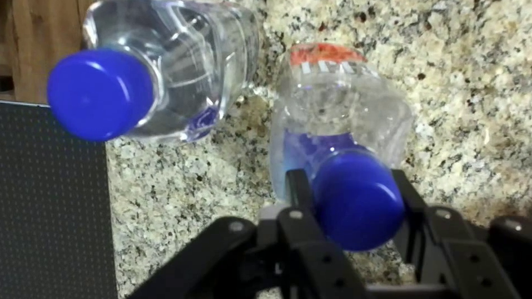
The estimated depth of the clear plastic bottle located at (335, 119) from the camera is 169 millimeters.
